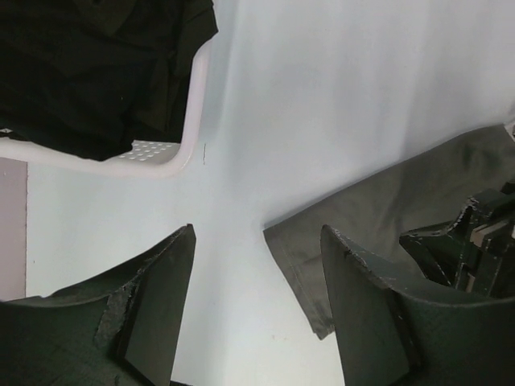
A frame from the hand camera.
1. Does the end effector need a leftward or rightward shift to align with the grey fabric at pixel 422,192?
right
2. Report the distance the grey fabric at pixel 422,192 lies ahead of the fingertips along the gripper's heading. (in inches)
5.5 inches
